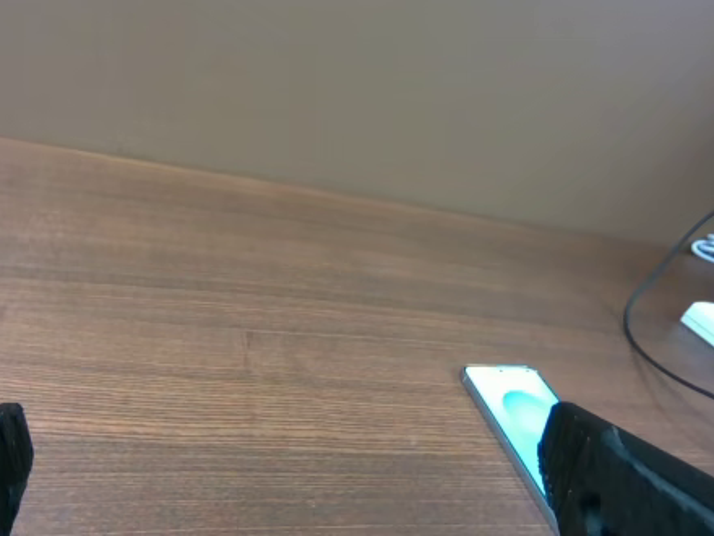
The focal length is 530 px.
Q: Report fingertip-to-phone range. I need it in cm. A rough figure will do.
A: ~34 centimeters
